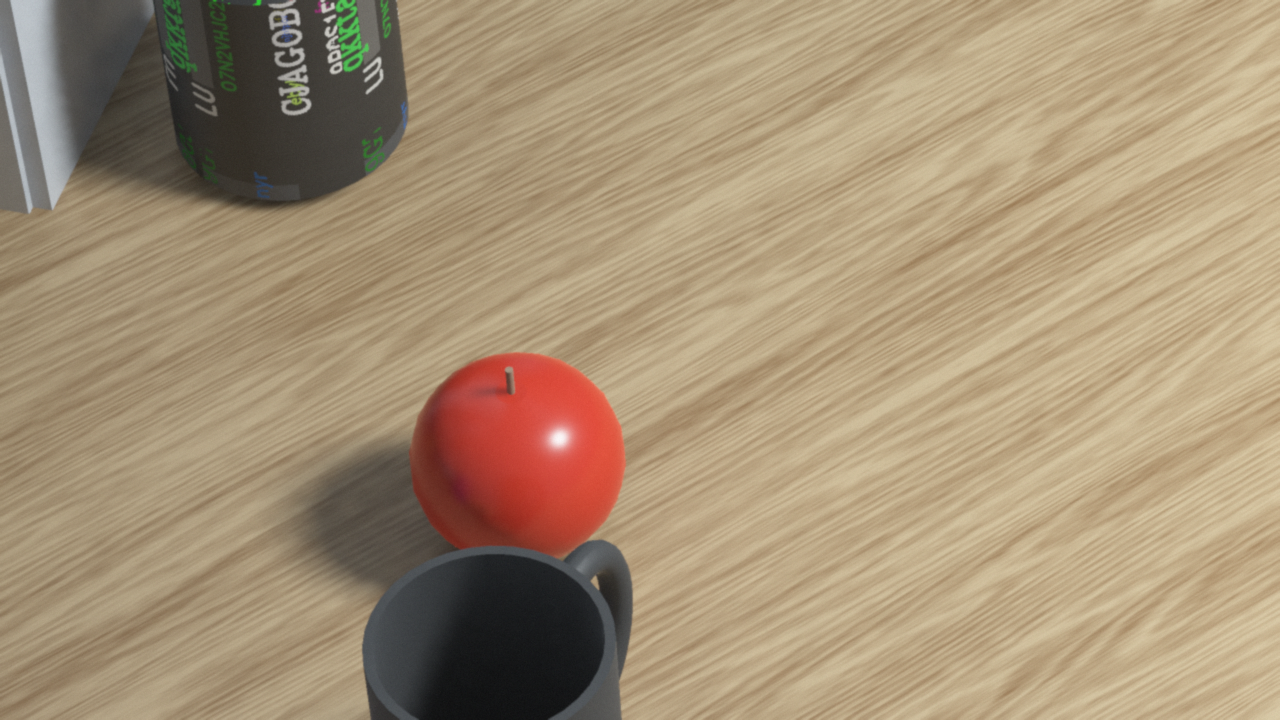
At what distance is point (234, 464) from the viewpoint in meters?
1.42

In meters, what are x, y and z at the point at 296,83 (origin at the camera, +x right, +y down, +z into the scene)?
(-0.114, -0.092, 1.453)

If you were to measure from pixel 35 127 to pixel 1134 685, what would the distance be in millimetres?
418

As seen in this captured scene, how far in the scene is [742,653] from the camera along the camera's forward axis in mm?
1358

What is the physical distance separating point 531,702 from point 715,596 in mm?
100

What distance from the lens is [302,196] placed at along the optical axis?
1.49m

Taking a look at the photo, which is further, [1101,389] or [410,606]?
[1101,389]

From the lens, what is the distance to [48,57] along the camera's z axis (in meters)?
1.47

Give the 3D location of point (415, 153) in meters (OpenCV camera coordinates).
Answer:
(-0.078, -0.071, 1.514)

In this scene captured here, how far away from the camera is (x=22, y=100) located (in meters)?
1.47

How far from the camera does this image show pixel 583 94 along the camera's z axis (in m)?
1.53

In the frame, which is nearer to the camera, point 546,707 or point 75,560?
point 546,707

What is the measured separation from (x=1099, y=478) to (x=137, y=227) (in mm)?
342

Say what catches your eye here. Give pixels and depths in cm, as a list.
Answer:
- mug (502, 637): 127.4 cm

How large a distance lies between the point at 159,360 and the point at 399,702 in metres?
0.23

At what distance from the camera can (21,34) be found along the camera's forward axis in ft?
4.74

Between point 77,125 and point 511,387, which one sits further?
point 77,125

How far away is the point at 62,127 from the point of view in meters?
1.50
